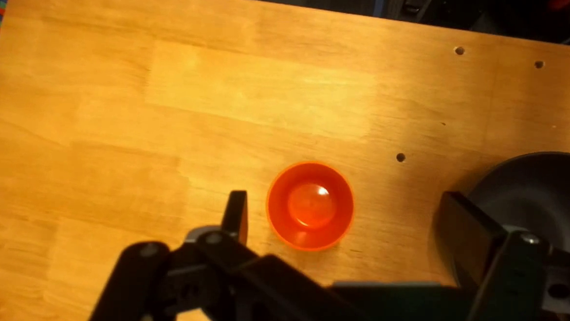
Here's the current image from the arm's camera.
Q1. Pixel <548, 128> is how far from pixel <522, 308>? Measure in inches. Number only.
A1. 14.7

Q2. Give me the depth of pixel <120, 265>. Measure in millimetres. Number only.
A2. 99

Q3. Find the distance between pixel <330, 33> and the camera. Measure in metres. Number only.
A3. 0.414

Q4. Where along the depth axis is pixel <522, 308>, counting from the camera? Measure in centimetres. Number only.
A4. 7.8

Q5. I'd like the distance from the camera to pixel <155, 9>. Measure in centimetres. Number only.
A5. 44.5

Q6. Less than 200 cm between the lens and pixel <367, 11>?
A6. Yes

